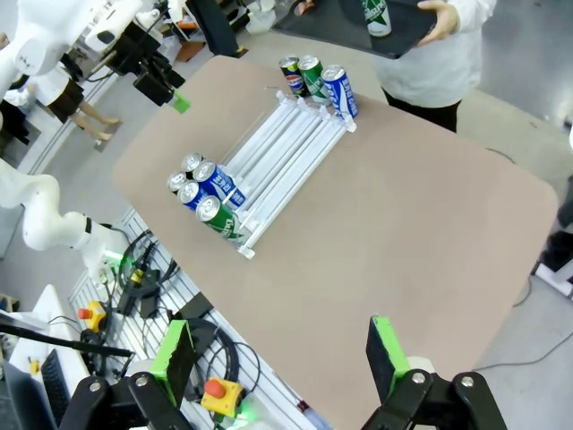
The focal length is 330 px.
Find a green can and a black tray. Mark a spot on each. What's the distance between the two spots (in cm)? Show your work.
Green can: at (211, 212), depth ≈ 57.4 cm
Black tray: at (414, 22), depth ≈ 52.7 cm
Offset across the image ≈ 54.6 cm
Depth offset = 57.4 - 52.7 = 4.7 cm
Straight-line distance = sqrt(offset across the image^2 + depth offset^2) = sqrt(54.6^2 + 4.7^2) = 54.8 cm
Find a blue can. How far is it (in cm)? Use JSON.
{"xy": [335, 76], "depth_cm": 62.1}
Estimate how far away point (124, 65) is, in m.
0.408
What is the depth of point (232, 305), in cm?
64.4
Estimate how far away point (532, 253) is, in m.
0.460
